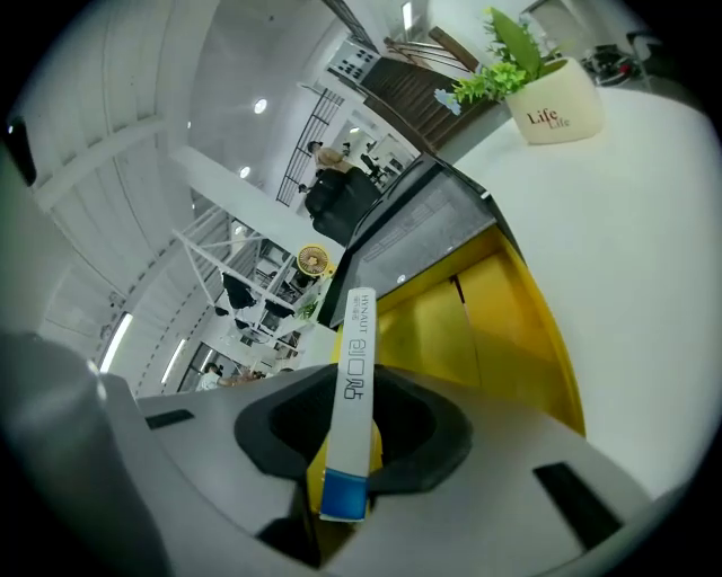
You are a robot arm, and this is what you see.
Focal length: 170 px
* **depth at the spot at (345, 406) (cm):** 7.6
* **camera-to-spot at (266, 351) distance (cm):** 499.9
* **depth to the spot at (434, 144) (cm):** 196.6
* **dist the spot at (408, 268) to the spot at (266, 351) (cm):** 617.2
